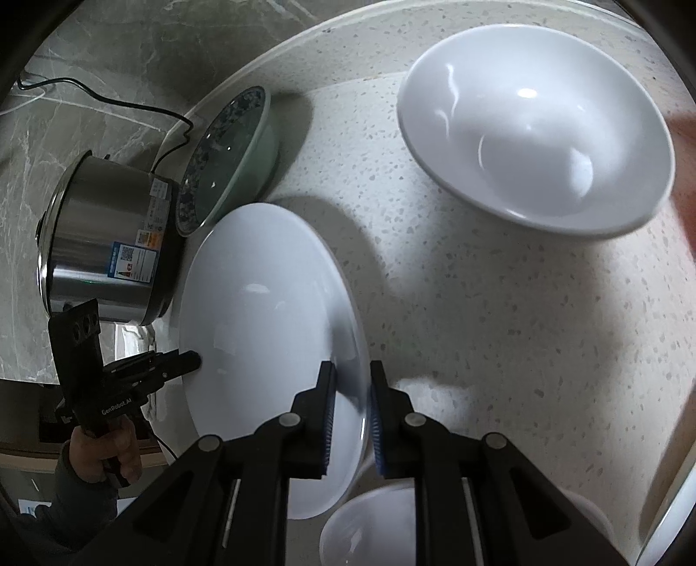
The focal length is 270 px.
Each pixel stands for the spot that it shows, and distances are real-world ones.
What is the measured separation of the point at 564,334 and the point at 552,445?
55 millimetres

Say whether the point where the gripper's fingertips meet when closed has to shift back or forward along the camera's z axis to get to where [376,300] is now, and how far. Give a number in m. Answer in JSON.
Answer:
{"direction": "forward", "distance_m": 0.022}

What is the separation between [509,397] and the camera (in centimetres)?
10.3

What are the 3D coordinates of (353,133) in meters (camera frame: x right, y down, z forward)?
(0.005, -0.127, 0.172)

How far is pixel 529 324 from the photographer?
10.1 centimetres

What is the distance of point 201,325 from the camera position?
0.213m

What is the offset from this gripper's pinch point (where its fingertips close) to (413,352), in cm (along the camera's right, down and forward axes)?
(3.4, -0.9, 0.5)

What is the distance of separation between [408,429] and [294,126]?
264 mm

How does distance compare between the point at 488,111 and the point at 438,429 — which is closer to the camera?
the point at 438,429

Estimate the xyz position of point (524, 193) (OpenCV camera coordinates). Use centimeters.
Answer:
(9.1, -5.4, 10.5)

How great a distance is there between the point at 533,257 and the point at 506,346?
0.146 feet

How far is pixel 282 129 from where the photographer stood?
0.227 m

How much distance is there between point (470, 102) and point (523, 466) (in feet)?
0.573

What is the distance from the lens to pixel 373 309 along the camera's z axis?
5.95 inches

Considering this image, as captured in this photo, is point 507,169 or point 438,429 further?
point 507,169

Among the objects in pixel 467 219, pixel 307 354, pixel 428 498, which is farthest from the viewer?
pixel 307 354

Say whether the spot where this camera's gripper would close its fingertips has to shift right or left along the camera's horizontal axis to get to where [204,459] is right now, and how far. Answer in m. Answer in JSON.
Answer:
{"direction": "left", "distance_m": 0.042}

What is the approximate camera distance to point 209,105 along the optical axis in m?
0.267

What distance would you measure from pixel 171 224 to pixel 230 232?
164mm

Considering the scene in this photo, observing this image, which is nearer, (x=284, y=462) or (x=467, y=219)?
(x=284, y=462)

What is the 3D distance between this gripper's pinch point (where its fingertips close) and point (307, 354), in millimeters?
53

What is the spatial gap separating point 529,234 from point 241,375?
0.231 m

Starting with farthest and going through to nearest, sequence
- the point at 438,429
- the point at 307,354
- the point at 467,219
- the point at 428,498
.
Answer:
the point at 307,354 → the point at 467,219 → the point at 438,429 → the point at 428,498

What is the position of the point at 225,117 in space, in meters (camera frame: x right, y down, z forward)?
(-0.131, -0.196, 0.211)

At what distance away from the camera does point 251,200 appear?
0.204 meters

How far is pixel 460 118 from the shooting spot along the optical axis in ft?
0.379

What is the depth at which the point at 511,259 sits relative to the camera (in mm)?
109
